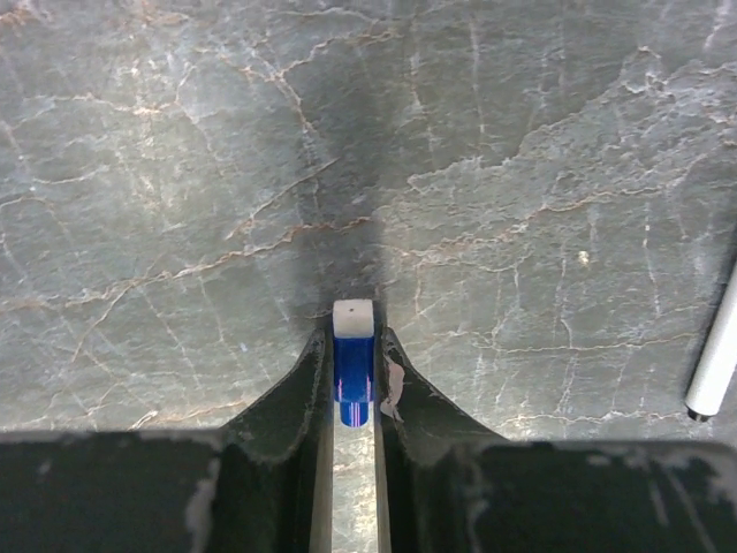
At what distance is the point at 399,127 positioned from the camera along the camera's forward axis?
12.6cm

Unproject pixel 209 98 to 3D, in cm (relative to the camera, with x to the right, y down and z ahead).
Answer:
(-3.8, -4.2, 11.7)

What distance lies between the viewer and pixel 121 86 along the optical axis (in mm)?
113

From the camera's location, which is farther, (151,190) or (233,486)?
(151,190)

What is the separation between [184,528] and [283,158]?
0.346 ft

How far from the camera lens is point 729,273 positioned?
16.0cm

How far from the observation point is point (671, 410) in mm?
184

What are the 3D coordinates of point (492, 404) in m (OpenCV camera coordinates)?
(0.043, 0.044, 0.172)

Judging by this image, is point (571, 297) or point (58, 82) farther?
point (571, 297)

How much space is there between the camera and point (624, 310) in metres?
0.16

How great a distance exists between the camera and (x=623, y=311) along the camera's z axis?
16.1 centimetres

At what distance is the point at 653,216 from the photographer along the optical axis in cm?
14.7

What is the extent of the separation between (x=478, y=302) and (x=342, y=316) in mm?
43

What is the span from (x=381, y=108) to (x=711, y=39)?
0.280 ft

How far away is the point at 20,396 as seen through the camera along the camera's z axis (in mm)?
146

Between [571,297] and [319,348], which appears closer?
[319,348]

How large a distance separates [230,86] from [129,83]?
0.02 m

